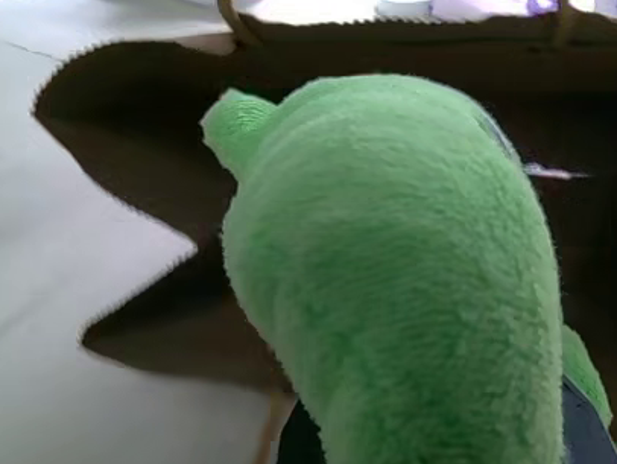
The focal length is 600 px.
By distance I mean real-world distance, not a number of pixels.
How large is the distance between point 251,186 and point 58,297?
241 mm

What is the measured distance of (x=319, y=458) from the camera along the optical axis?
6.6cm

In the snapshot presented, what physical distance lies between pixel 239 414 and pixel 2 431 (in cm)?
9.0

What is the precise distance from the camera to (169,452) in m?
0.217

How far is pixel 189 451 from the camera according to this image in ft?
0.709

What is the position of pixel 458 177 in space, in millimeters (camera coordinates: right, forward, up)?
(15, 60, 6)

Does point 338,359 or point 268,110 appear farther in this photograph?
point 268,110

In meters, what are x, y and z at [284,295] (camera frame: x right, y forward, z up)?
(-0.002, 0.062, -0.007)

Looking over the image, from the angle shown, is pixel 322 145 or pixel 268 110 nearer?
pixel 322 145

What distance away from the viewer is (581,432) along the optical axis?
6.7 cm

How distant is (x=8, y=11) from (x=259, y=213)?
0.627m

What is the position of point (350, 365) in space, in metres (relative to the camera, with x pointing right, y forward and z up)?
(0.004, 0.057, -0.013)

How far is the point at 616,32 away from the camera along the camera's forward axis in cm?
12.9

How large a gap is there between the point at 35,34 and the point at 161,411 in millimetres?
437

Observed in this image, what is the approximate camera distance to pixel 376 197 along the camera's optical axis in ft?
0.193

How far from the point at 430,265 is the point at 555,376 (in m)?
0.018

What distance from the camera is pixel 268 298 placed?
0.064 m

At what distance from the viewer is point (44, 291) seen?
28.7 cm

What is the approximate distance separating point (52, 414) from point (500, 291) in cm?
22.4

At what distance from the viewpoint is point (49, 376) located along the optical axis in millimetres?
249
